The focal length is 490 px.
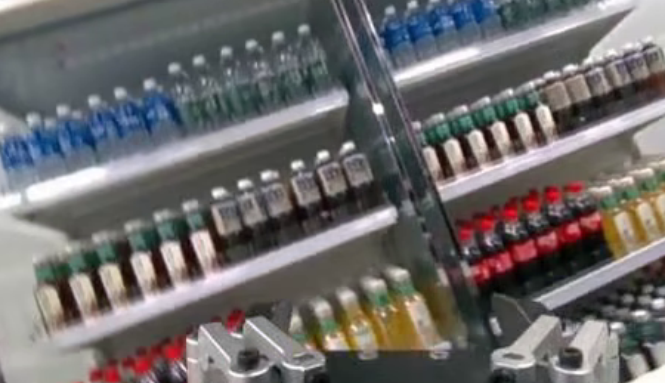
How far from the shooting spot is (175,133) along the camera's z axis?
1273 mm

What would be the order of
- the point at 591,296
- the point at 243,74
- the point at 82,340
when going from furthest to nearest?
the point at 591,296 > the point at 243,74 > the point at 82,340

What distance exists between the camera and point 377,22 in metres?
1.424

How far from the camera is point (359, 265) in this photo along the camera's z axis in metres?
1.519

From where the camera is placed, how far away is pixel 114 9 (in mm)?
1226

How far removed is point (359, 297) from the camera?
127.4 cm

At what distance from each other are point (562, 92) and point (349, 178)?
2.222 feet

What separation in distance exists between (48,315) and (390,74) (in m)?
0.990

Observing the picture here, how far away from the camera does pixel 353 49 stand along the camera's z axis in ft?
3.863

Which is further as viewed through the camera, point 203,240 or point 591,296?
point 591,296

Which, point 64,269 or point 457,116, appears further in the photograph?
point 457,116

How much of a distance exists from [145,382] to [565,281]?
1.068m

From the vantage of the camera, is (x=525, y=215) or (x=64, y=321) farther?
(x=525, y=215)

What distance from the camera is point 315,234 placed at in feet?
4.086

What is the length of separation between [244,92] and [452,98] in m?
0.672

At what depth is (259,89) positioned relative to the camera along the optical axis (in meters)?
1.297

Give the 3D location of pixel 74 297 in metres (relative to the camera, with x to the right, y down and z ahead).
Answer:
(-0.610, 0.252, 1.195)

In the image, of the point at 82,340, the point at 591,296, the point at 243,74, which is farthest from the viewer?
the point at 591,296

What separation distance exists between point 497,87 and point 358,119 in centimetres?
57.7

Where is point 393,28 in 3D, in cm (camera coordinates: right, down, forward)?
(17.7, -46.4, 138.2)

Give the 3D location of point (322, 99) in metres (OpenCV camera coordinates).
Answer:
(-0.023, -0.243, 1.299)

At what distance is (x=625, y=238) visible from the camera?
128.8 cm

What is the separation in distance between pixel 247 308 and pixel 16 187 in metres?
0.674
